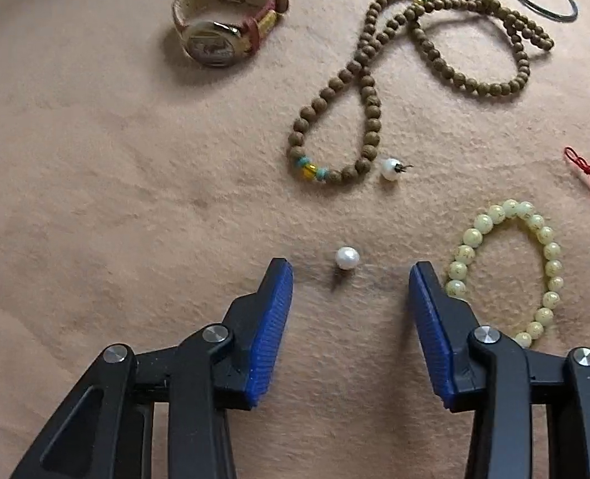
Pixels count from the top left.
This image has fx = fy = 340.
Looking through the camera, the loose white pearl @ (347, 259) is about 126 mm away.
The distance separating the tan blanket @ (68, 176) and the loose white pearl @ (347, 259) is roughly 143 mm.
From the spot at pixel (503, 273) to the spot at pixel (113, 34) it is 252 mm.
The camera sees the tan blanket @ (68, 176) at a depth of 146 mm.
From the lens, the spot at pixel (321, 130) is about 141 mm away.
